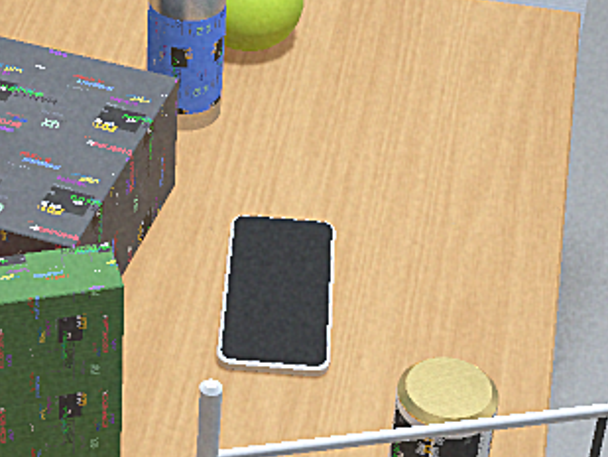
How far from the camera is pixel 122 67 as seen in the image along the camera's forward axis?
1.34m

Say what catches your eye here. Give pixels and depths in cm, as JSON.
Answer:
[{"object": "phone", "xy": [278, 296], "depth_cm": 130.1}, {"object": "bottle", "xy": [189, 18], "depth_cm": 138.0}]

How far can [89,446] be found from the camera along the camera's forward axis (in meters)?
1.11

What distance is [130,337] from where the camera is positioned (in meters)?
1.27

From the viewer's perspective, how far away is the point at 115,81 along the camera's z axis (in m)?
1.33

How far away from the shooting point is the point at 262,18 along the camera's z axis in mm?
1477

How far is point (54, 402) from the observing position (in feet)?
3.54

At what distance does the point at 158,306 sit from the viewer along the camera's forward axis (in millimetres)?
1298
